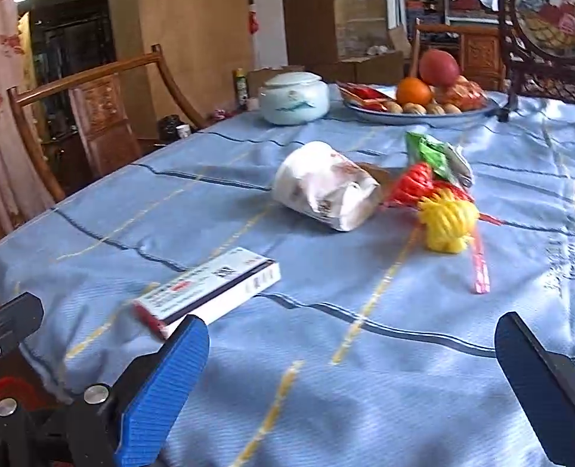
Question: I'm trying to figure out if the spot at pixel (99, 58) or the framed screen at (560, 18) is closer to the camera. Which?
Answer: the framed screen at (560, 18)

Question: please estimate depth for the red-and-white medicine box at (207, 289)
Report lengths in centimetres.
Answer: 25 centimetres

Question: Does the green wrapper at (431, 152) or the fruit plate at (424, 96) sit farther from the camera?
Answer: the fruit plate

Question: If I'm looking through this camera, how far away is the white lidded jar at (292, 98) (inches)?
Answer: 25 inches

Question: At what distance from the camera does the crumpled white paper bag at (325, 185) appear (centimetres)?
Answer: 34 centimetres

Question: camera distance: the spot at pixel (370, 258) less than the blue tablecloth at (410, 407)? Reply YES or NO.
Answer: NO

